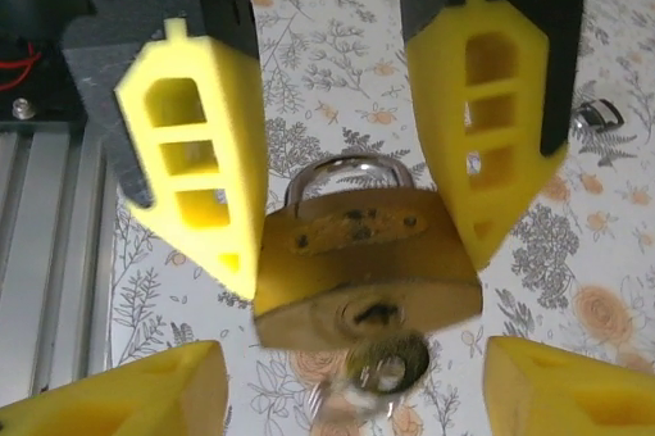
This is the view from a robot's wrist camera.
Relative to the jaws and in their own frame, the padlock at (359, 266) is 1mm right, 11mm up and 16mm forward.
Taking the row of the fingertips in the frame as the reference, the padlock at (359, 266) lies above it.
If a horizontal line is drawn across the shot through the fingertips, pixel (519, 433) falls below it.
